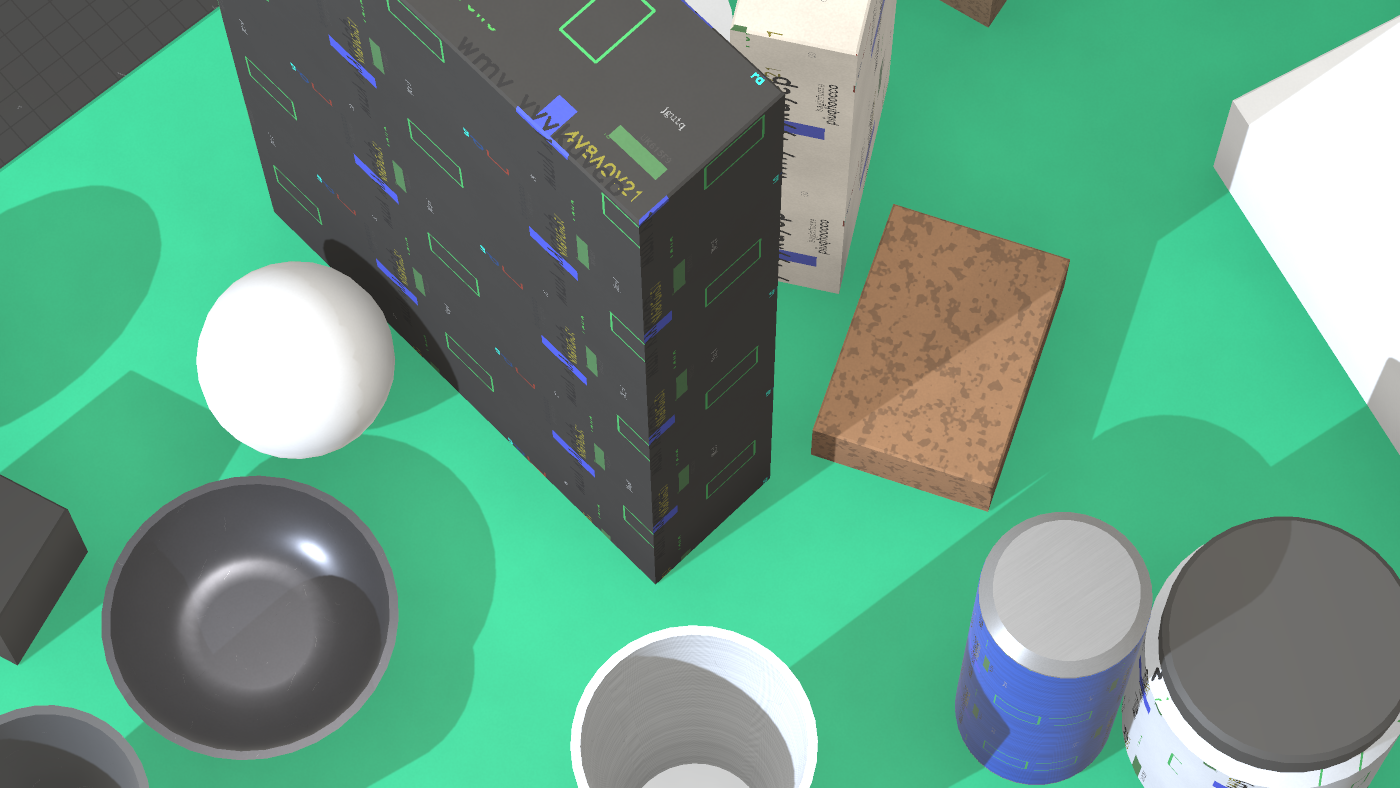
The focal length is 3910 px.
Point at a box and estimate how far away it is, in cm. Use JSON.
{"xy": [821, 118], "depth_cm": 123.4}
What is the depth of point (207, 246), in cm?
137.5
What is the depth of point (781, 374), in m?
1.357
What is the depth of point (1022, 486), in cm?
134.2
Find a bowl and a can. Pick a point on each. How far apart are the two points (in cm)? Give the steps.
Bowl: pixel (249, 617), depth ≈ 132.2 cm
Can: pixel (1051, 646), depth ≈ 118.2 cm
Offset across the image ≈ 25.9 cm
Depth offset = 132.2 − 118.2 = 14.0 cm
Distance = √(offset across the image² + depth offset²) = √(25.9² + 14.0²) = 29.4 cm
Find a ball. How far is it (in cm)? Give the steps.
Position in the image: (295, 360)
Edge pixels: (226, 290), (364, 429)
Span in the image = √((364 − 226)² + (429 − 290)²) = 196 px
Physical span ≈ 6.5 cm
Depth = focal length × physical span ÷ span in the image = 3910 × 6.5 ÷ 196 = 129.7 cm
